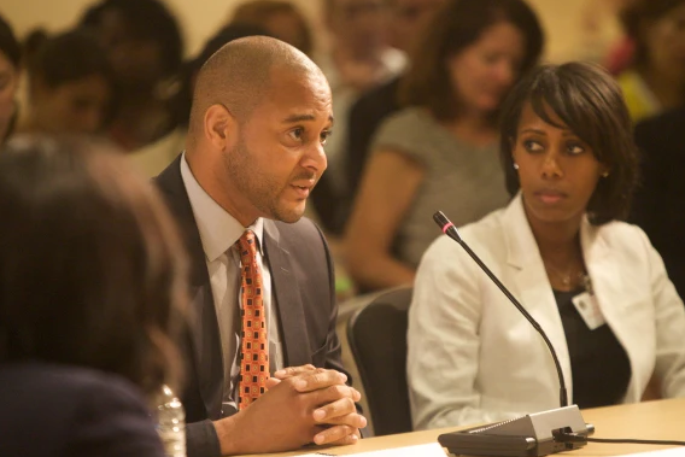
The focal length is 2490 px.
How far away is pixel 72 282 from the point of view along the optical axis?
7.38 ft

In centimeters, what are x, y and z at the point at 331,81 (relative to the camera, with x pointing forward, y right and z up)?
(922, -4, 54)

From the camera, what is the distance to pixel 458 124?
7940 mm

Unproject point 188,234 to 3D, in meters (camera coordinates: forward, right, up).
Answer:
(4.69, -0.29, -0.01)

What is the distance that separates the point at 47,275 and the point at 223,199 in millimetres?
2599

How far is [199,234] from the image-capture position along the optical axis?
4733mm

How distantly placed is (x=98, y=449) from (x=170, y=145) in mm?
5454

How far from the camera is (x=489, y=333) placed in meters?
5.39

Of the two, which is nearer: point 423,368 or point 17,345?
point 17,345

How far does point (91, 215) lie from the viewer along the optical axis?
2270mm

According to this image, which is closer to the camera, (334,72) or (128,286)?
(128,286)

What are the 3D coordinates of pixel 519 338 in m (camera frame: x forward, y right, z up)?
(5.33, 0.38, -0.23)

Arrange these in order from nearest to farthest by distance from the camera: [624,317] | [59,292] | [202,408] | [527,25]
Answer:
[59,292], [202,408], [624,317], [527,25]

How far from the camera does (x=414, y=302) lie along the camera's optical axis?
540cm

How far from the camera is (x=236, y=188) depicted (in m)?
4.82

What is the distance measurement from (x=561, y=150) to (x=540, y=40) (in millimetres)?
2550

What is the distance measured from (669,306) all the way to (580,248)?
0.27m

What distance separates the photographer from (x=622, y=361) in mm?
5531

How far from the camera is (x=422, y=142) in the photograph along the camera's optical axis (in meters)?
7.92

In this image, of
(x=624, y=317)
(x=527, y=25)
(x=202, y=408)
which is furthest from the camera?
(x=527, y=25)

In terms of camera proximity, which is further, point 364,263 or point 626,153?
point 364,263

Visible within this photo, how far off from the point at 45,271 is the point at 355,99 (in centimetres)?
694

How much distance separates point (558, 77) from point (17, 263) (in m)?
3.48
